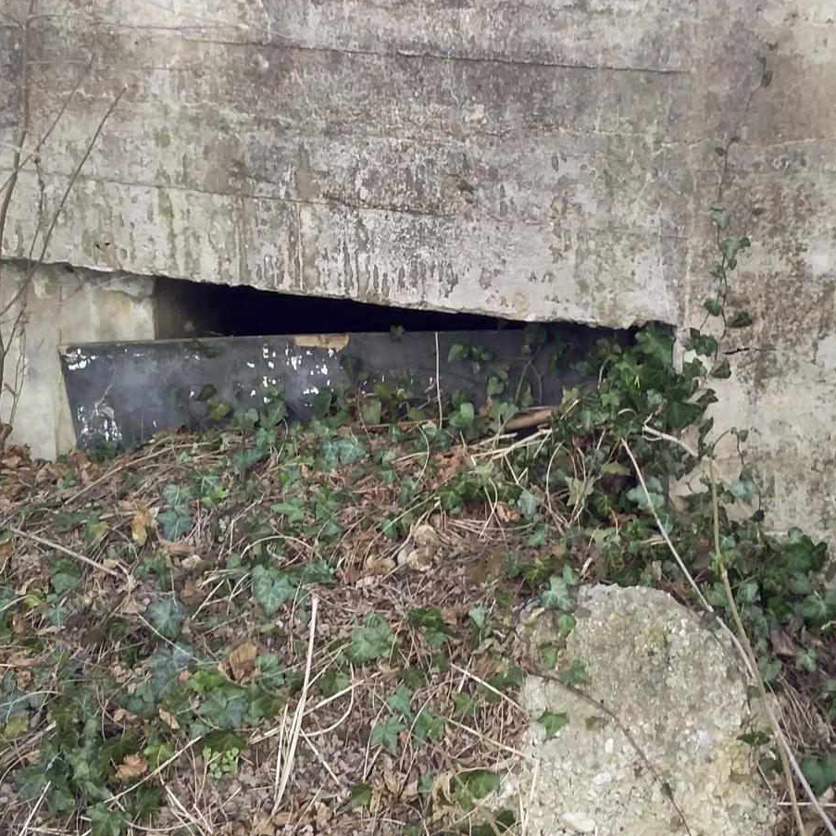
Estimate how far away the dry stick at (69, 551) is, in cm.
363.2
